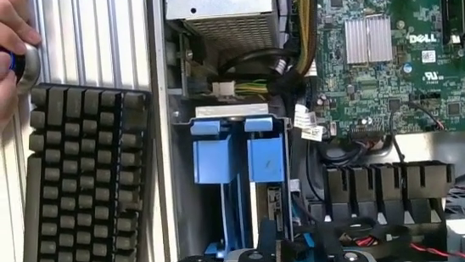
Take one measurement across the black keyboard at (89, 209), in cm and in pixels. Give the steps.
True size: about 11.9 cm
Edge pixels: (26, 206), (140, 212)
Size in pixels = sqrt((140 - 26)^2 + (212 - 206)^2) = 114 px
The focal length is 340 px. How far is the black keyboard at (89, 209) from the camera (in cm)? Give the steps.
Depth = focal length * true size / size in pixels = 340 * 11.9 / 114 = 35.5 cm
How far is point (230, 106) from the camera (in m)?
0.205
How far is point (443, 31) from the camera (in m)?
0.328
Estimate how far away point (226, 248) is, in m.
0.229
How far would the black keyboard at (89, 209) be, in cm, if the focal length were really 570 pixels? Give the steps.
Depth = focal length * true size / size in pixels = 570 * 11.9 / 114 = 59.5 cm
